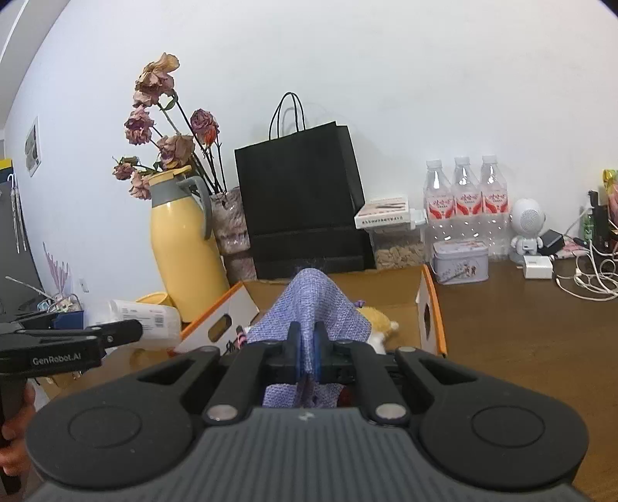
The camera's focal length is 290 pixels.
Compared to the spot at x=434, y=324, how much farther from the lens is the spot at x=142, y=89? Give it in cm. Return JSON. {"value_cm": 9.8}
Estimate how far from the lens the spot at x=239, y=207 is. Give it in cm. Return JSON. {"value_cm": 63.9}
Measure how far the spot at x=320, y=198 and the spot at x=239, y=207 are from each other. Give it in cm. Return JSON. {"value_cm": 20.1}
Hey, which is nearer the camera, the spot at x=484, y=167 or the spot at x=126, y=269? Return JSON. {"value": "spot at x=484, y=167"}
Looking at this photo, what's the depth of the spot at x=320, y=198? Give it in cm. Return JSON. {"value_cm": 55.2}
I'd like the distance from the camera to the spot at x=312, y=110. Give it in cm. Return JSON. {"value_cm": 60.3}
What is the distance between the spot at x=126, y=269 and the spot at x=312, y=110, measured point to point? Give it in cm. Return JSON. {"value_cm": 98.2}
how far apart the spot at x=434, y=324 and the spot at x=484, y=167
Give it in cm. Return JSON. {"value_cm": 40.6}
